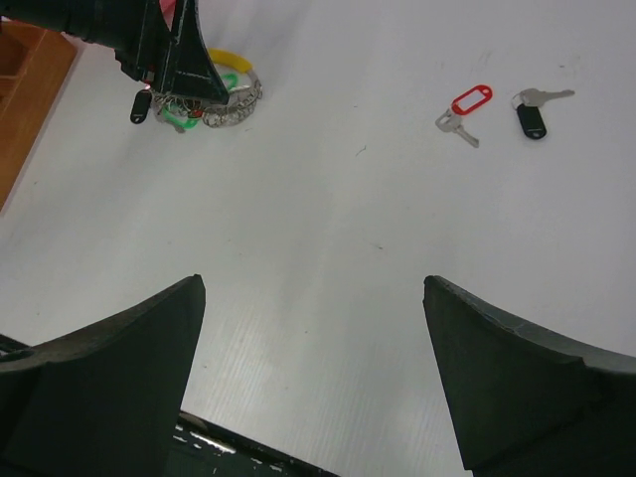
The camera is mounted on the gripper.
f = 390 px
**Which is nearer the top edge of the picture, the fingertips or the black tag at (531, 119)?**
the black tag at (531, 119)

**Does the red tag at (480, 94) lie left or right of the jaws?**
right

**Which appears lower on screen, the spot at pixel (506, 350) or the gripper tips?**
the spot at pixel (506, 350)

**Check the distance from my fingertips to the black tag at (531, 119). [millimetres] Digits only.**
355

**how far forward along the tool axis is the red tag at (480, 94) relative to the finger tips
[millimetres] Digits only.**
303

